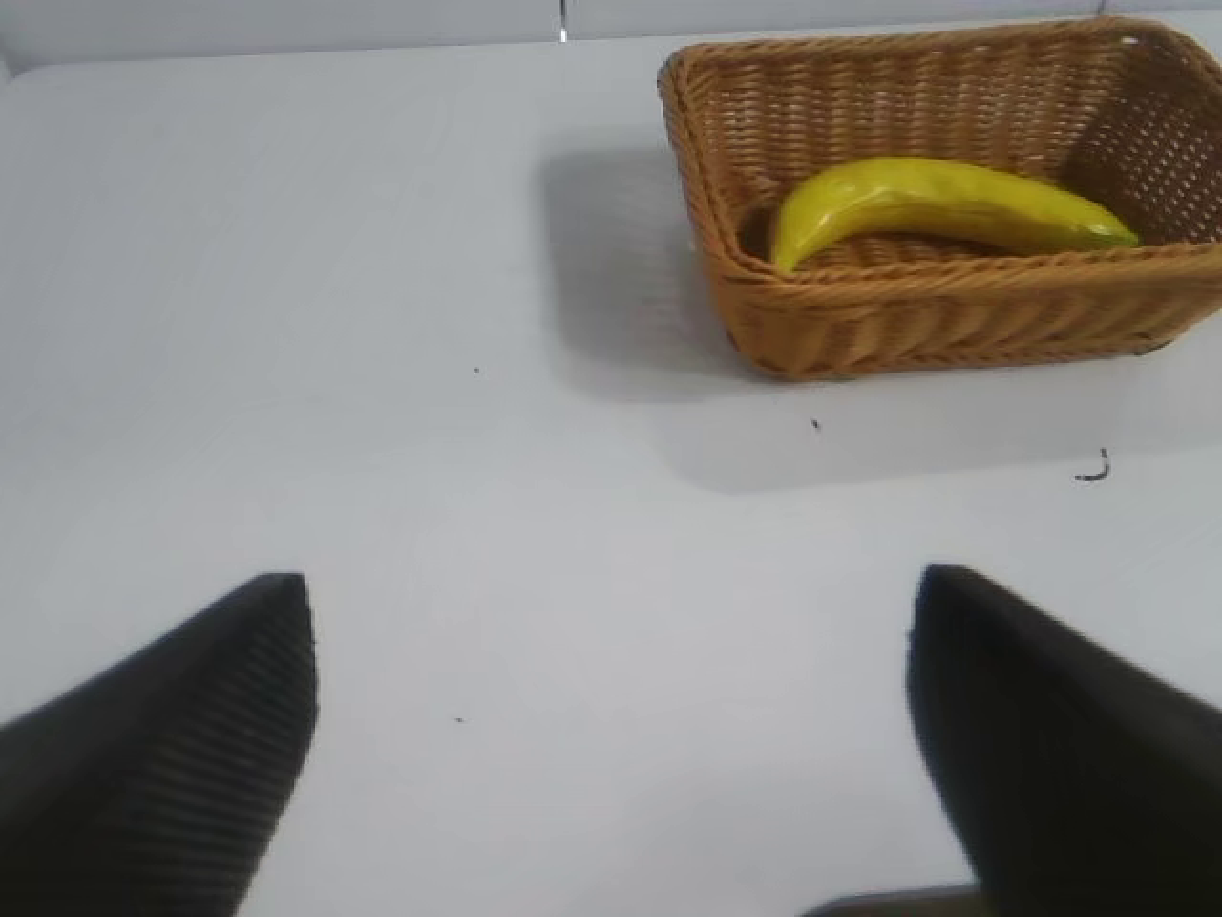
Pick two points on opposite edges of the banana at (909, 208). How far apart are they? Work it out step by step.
Physical size ≈ 14.2 cm
Edge pixels: (778, 218), (1077, 196)
Size in pixels = √((1077 − 778)² + (218 − 196)²) = 300 px
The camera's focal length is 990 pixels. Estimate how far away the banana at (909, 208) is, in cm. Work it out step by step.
Depth = focal length × physical size / size in pixels = 990 × 14.2 / 300 = 46.9 cm
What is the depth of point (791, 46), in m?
0.47
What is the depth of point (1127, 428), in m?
0.43
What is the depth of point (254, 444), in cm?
40.6
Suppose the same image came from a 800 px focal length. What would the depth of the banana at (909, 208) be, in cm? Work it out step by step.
Depth = focal length × physical size / size in pixels = 800 × 14.2 / 300 = 37.9 cm
